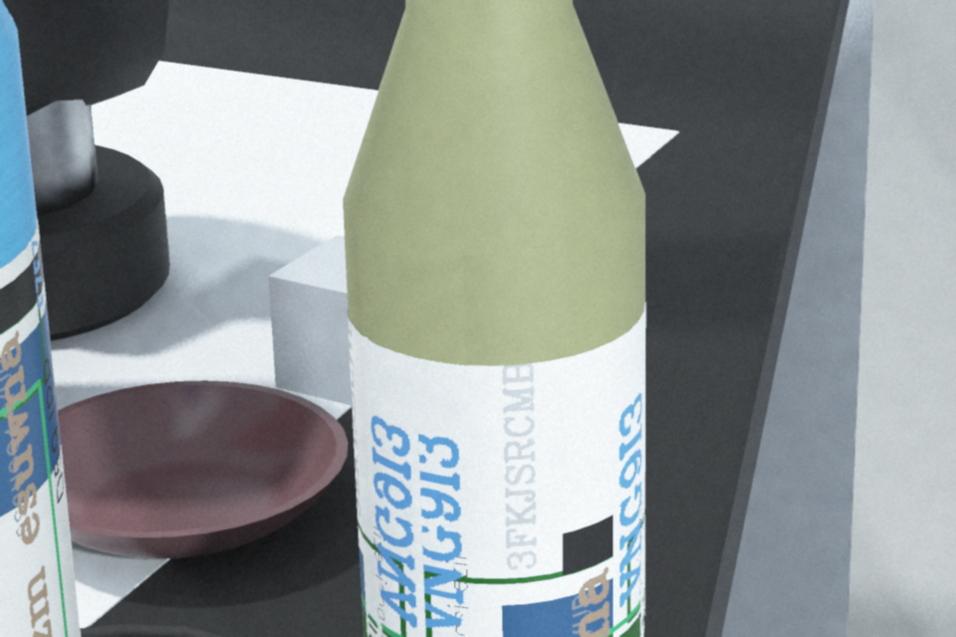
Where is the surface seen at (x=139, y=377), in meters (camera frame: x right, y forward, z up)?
(-0.102, 0.738, -0.018)

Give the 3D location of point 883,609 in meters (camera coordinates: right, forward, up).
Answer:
(0.333, 2.015, -0.239)

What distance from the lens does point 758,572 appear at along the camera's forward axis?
1.34 m

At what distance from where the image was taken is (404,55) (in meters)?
0.47

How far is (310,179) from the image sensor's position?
2.920 ft

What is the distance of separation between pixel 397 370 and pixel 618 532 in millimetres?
59

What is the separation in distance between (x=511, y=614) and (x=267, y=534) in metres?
0.15

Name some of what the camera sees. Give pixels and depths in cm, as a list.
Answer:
- bowl (193, 466): 67.5 cm

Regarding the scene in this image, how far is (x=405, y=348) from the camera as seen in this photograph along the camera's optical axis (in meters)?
0.47

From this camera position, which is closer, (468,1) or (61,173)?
(468,1)

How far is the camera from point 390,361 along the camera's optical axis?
477mm

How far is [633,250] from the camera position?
0.48 m

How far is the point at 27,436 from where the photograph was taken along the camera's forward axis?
441 millimetres

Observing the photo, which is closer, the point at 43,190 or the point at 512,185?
the point at 512,185

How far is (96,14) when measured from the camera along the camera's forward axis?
0.75m

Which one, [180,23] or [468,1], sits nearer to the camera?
[468,1]

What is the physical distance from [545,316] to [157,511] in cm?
21.6

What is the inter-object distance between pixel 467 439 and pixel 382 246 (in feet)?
0.14
